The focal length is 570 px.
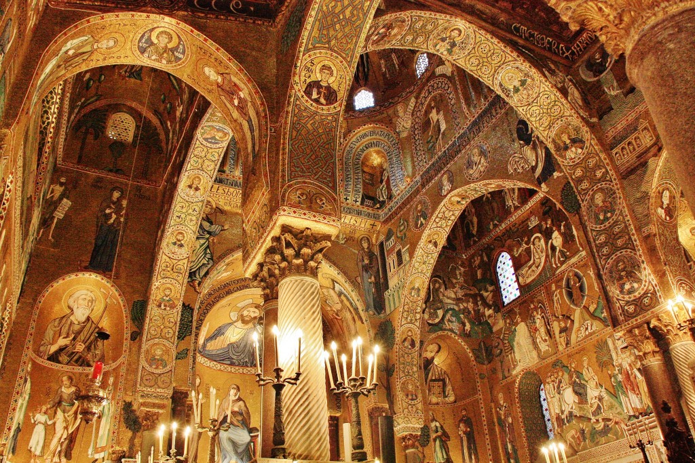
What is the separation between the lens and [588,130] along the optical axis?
8250mm

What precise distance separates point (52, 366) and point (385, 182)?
7.76 meters

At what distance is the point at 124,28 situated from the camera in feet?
21.8

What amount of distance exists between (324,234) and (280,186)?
72 cm

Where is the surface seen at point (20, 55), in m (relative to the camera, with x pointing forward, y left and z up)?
(4.72, 2.73, 1.47)

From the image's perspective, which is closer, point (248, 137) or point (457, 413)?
point (248, 137)

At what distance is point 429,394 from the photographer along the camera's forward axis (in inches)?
531

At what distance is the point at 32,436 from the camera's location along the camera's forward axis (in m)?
8.57

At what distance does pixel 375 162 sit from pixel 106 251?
649cm

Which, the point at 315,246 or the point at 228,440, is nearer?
the point at 315,246

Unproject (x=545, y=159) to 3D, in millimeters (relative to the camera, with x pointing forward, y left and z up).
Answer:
(9047, -3167, 1152)

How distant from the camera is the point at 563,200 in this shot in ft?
28.1

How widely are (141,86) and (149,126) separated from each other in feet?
2.61

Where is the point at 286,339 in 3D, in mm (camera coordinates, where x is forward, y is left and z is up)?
(5496, 591, -1056)

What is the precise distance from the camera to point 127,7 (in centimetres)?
655

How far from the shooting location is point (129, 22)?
6.62 meters

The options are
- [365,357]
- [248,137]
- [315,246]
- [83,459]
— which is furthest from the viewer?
[365,357]

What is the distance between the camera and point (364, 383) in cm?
620

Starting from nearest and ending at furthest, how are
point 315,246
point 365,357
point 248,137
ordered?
point 315,246 < point 248,137 < point 365,357

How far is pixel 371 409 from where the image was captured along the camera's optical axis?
11.1 meters

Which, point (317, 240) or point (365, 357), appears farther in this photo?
point (365, 357)

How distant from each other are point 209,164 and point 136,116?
10.4ft

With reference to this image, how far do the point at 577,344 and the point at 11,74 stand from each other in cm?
1046
